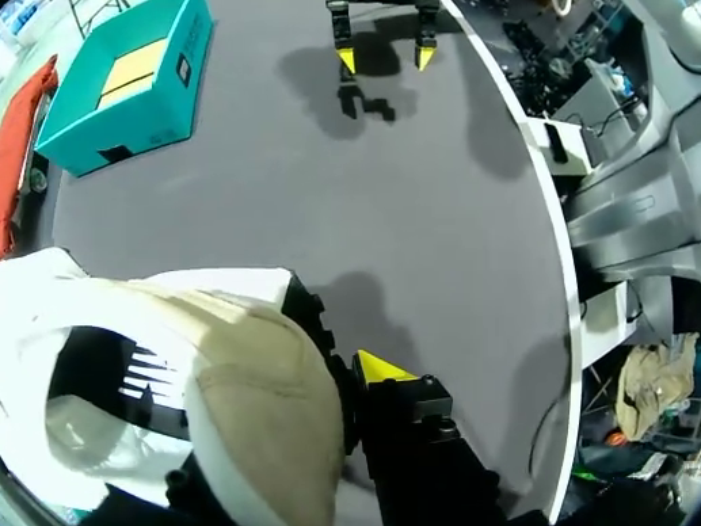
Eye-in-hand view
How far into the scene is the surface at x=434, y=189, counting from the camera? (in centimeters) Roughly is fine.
42 centimeters
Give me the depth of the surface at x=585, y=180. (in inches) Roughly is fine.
25 inches
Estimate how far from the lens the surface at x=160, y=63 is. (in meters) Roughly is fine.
0.26 meters
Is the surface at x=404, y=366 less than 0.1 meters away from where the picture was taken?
no
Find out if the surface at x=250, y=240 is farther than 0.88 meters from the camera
no
